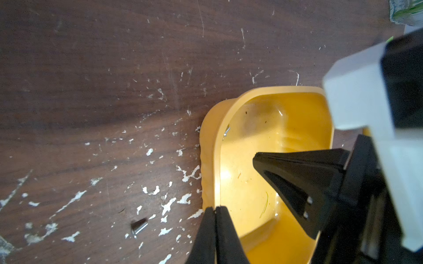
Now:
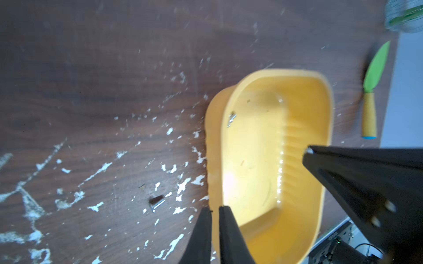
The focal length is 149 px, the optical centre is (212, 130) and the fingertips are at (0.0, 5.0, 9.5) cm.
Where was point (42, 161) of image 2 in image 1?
[6, 197]
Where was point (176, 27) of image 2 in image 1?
[150, 39]
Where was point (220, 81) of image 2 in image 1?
[205, 94]
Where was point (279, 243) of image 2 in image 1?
[277, 257]
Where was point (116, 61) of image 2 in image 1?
[83, 83]
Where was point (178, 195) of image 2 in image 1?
[163, 216]
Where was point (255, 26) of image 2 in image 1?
[242, 31]
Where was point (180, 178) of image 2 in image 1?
[165, 199]
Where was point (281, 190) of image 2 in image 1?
[279, 201]
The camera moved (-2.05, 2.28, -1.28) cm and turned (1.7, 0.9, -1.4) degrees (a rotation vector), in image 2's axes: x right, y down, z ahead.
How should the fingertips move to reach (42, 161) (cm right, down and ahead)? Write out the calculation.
In image 1: (6, 197)
Lens distortion: small
Without the rotation = (6, 197) rotated by (-1.7, -0.9, 1.4) degrees = (-6, 199)
Shift in x = -6 - 42 = -48 px
Pixels from centre = -6 - 212 = -218 px
Depth = (focal length * move right - pixels from centre * move ahead) / shift = (149 * (-2.05) - (-218) * (-1.28)) / (-48) = (-305.45 - 279.04) / (-48) = -584.49 / (-48) = 12.2 cm
Right of the camera: about -14.1 cm
Down from the camera: about 2.4 cm
Offset = (right, down, depth) - fingertips = (-14.1, 2.4, 12.2) - (0.0, 5.0, 9.5) = (-14.1, -2.6, 2.7) cm
Between the fingers? no
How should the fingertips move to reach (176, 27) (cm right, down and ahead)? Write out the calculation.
In image 1: (150, 39)
Lens distortion: small
Without the rotation = (150, 39) rotated by (-1.7, -0.9, 1.4) degrees = (151, 43)
Shift in x = 151 - 176 = -25 px
Pixels from centre = 151 - 212 = -61 px
Depth = (focal length * move right - pixels from centre * move ahead) / shift = (149 * (-2.05) - (-61) * (-1.28)) / (-25) = (-305.45 - 78.08) / (-25) = -383.53 / (-25) = 15.3 cm
Right of the camera: about -3.8 cm
Down from the camera: about -10.0 cm
Offset = (right, down, depth) - fingertips = (-3.8, -10.0, 15.3) - (0.0, 5.0, 9.5) = (-3.8, -15.0, 5.8) cm
Between the fingers? no
